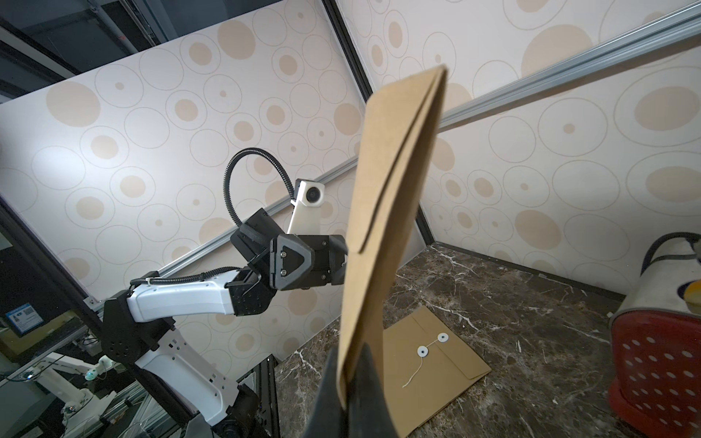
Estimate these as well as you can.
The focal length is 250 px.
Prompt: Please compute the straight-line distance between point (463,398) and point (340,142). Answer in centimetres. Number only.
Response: 75.4

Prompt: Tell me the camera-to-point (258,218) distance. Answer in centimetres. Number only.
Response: 39.9

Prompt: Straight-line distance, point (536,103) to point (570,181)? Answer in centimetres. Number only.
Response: 16.2

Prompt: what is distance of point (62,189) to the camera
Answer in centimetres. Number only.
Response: 63.1

